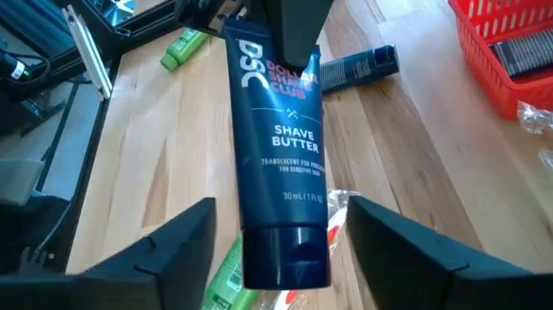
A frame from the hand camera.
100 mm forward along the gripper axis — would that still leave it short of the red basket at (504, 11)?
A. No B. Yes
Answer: B.
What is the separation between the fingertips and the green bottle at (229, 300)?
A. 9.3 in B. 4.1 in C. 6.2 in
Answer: C.
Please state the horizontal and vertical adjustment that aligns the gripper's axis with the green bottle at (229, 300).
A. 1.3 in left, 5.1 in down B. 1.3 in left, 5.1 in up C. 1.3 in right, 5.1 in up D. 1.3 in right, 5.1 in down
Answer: A.
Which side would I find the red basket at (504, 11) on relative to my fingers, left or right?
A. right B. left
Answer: A.
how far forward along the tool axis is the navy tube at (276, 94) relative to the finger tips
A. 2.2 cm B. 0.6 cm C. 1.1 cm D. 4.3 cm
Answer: A.
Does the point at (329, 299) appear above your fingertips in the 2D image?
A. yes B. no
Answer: B.
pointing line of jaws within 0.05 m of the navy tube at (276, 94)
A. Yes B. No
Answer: A.
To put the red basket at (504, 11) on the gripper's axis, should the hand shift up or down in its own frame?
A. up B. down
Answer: A.
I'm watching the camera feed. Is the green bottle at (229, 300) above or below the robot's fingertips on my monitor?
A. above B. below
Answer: B.
